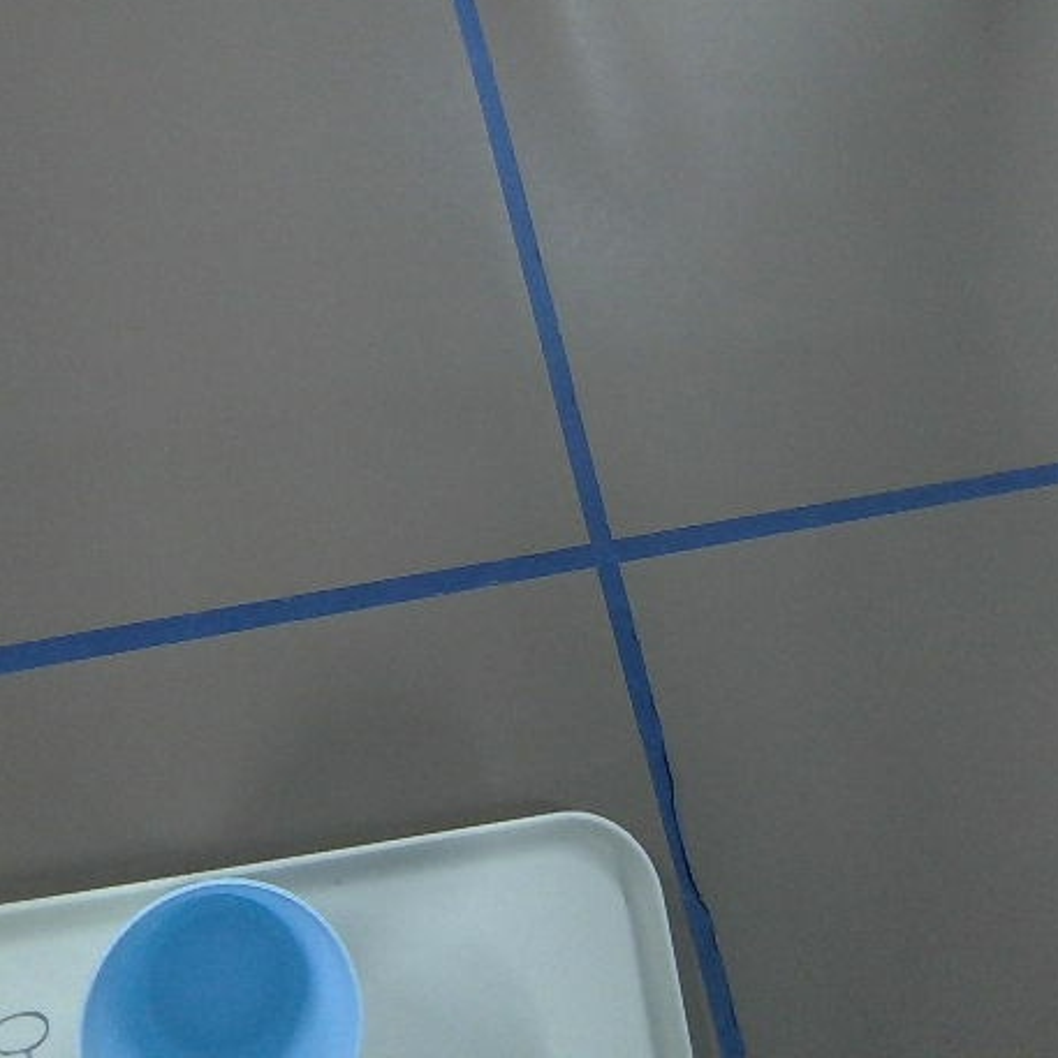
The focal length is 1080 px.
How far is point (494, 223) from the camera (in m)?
0.477
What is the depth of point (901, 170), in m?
0.535
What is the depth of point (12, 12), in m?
0.457
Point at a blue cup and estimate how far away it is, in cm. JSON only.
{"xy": [228, 971], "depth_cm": 36.8}
